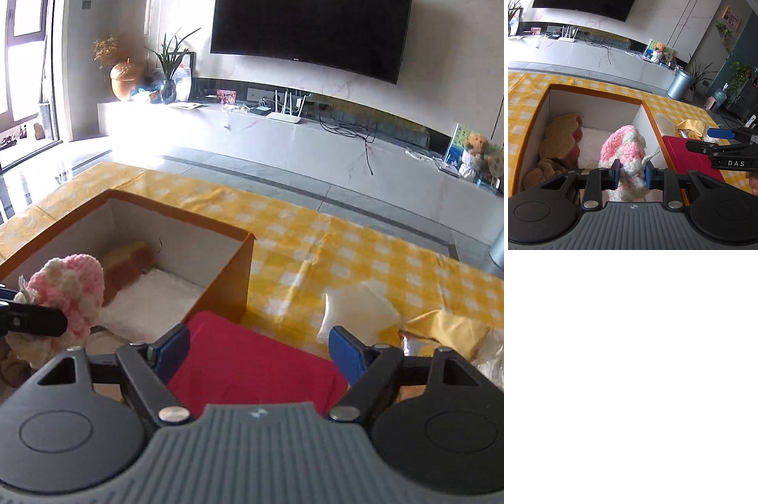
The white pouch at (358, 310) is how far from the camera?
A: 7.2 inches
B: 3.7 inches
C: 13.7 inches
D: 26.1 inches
C
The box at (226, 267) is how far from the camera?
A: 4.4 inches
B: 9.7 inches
B
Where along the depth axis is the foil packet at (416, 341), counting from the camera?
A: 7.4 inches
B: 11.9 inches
B
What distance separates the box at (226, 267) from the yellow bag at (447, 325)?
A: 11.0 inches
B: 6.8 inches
A
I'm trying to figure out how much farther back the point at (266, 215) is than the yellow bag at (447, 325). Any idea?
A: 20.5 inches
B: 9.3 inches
B
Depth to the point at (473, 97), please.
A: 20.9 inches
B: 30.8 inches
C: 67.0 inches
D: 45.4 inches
D
